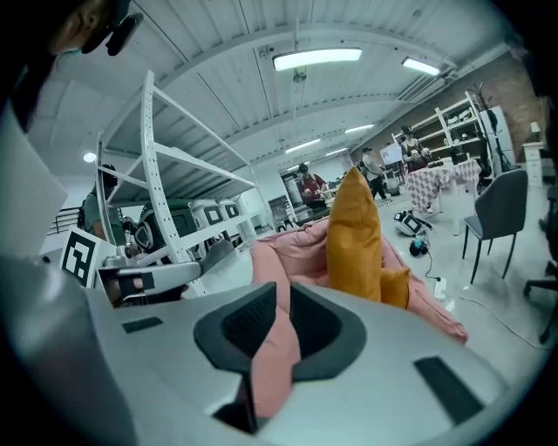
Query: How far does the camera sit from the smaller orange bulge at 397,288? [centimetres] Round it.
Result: approximately 28 centimetres
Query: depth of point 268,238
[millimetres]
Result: approximately 724 millimetres
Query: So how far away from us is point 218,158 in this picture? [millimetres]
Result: approximately 1529 millimetres
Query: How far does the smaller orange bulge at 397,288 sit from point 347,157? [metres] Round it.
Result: approximately 6.16 metres
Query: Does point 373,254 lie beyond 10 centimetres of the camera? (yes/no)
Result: yes
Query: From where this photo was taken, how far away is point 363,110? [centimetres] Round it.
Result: approximately 293 centimetres
